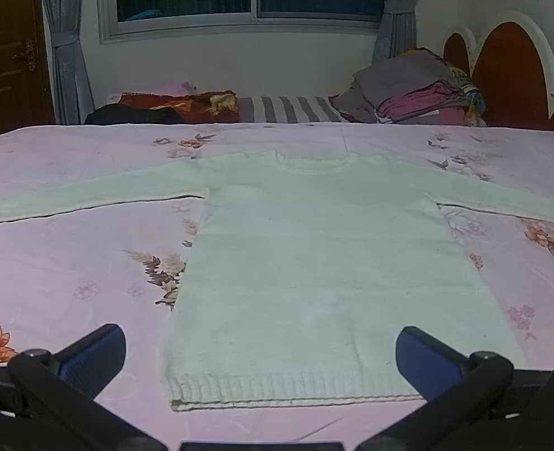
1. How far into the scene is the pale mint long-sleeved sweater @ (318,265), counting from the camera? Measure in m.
0.49
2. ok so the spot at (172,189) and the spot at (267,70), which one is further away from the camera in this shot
spot at (267,70)
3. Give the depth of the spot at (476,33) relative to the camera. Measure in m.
1.85
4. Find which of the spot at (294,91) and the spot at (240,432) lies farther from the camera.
spot at (294,91)
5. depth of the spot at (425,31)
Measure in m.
2.13
